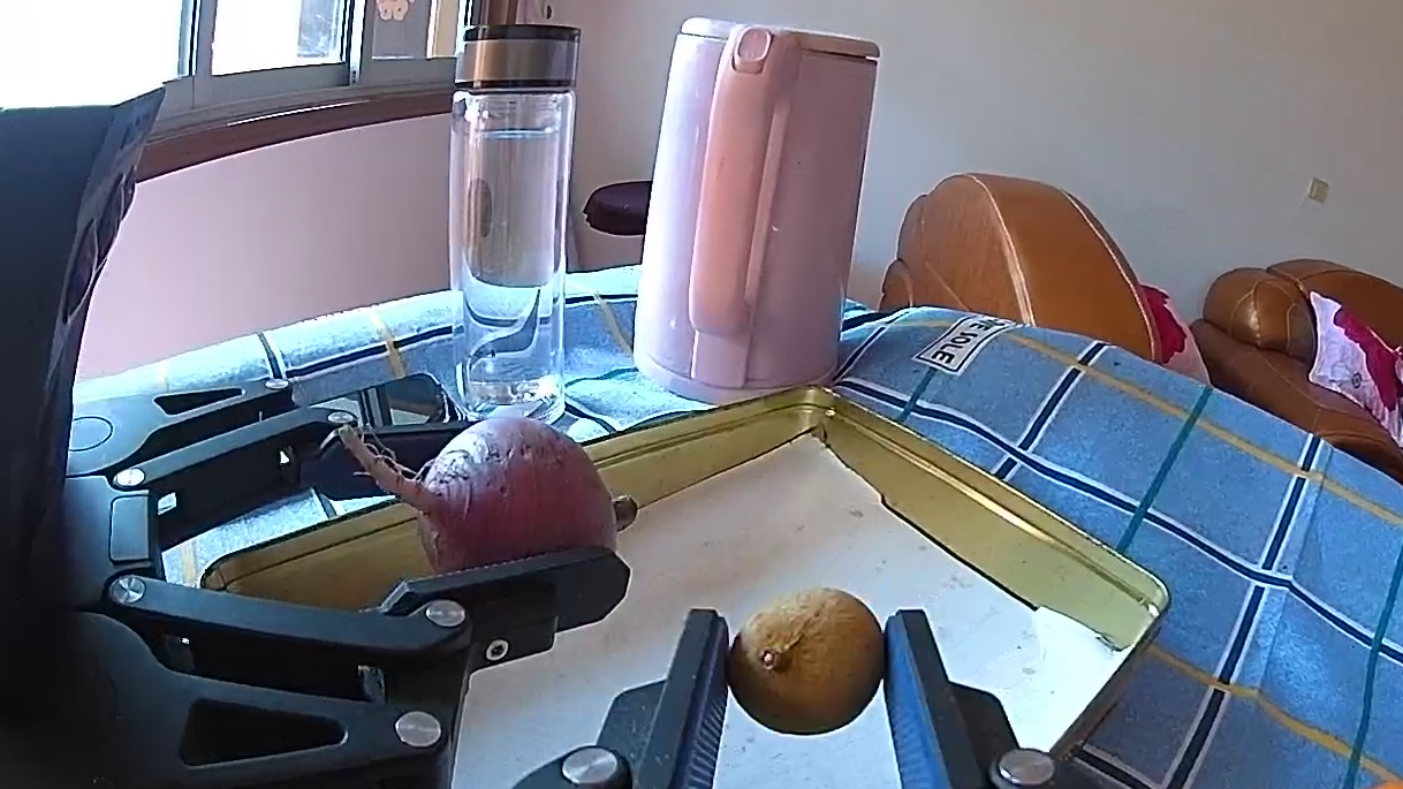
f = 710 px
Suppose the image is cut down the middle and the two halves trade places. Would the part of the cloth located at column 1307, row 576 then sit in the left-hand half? yes
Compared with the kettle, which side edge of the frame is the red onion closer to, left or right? left
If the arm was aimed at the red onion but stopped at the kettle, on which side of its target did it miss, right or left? right
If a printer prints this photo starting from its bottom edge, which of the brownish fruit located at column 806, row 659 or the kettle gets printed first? the brownish fruit
